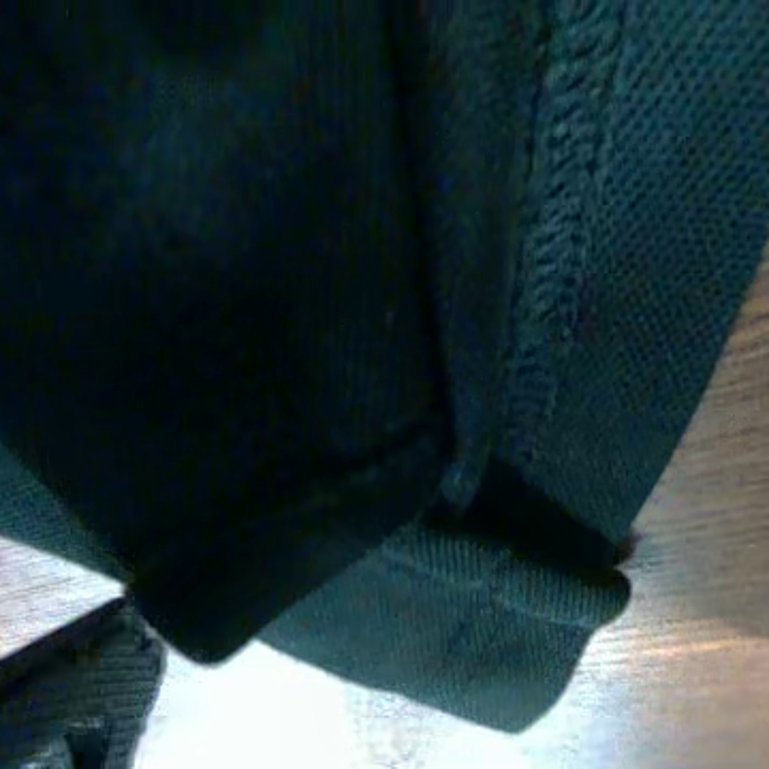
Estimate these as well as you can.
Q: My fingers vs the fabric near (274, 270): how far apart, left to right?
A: 1.8 centimetres to the left.
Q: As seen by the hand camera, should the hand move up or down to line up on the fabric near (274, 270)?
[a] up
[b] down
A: [a]
